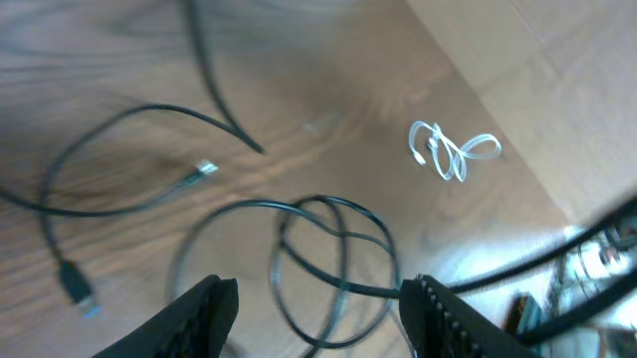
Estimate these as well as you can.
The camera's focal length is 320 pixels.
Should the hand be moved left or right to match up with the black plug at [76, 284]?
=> left
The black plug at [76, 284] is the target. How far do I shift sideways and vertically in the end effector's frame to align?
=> left: 19.7 centimeters; down: 11.8 centimeters
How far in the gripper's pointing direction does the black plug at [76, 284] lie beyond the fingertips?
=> approx. 12.3 centimeters
